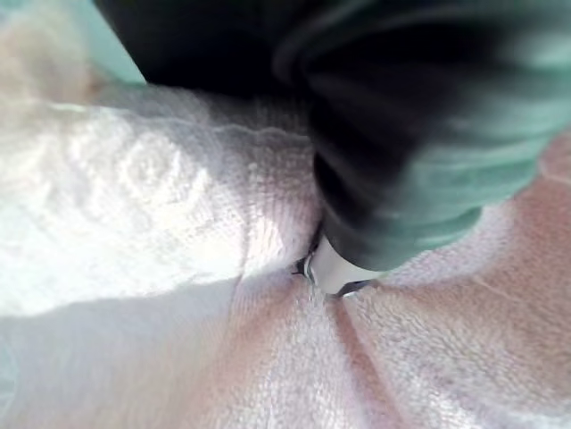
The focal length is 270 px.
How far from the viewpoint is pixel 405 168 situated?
6.3 centimetres

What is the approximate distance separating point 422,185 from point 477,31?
3.1cm

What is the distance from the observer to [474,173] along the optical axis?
0.065 metres

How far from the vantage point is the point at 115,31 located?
87 millimetres

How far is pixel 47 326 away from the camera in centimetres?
13.7

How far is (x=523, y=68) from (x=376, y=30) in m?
0.028

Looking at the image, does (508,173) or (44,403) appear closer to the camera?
(508,173)

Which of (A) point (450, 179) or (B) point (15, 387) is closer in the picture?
(A) point (450, 179)

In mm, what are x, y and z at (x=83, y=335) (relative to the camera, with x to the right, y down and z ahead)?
(-107, 57, 136)

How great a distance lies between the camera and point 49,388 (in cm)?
13.2

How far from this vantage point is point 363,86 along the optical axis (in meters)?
0.062

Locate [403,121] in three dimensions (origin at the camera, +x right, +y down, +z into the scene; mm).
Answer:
(24, -23, 60)

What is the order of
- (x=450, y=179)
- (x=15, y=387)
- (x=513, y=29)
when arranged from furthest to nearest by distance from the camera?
1. (x=15, y=387)
2. (x=450, y=179)
3. (x=513, y=29)

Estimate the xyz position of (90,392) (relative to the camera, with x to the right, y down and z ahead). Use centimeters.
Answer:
(-9.9, 8.2, 12.9)

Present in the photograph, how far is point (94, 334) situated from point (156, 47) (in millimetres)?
136

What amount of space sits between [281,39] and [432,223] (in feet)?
0.208

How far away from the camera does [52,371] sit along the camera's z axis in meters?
0.135

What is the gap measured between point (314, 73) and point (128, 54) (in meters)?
0.081

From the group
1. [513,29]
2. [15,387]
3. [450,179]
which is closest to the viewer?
[513,29]

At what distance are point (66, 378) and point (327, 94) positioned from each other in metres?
0.178

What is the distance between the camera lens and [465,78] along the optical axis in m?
0.050

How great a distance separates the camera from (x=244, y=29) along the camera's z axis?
0.066 m

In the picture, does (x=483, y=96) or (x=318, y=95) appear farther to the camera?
(x=318, y=95)
